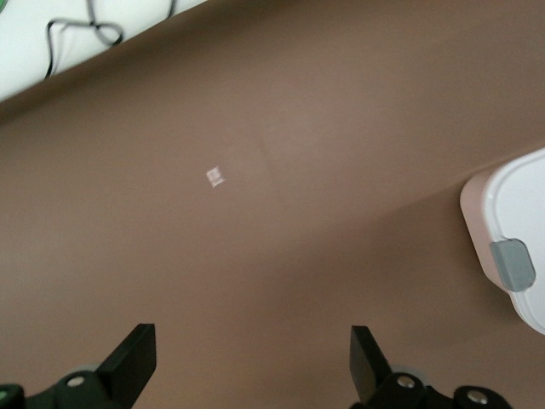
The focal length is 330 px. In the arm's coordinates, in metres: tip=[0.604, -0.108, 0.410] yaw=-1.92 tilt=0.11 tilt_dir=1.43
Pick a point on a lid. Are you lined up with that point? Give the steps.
Lid: pixel (513, 202)
Spot straight below the gripper: (295, 218)
Gap right in the picture ≈ 0.267 m
Gap up in the picture ≈ 0.038 m
Picture right, in the arm's axes = (cos(yaw), sin(yaw)) = (cos(-1.92), sin(-1.92)) = (-0.342, -0.940)
Picture up, in the arm's axes = (-sin(yaw), cos(yaw)) = (0.940, -0.342)
Move = gap right * picture right + gap up * picture up = 0.267 * (-0.342, -0.940) + 0.038 * (0.940, -0.342) = (-0.056, -0.264) m
Goal = tip + move = (0.604, -0.108) + (-0.056, -0.264) = (0.548, -0.372) m
Distance to move = sqrt((-0.056)^2 + (-0.264)^2) = 0.270 m
Lined up (within 0.02 m)? 0.270 >= 0.02, so no
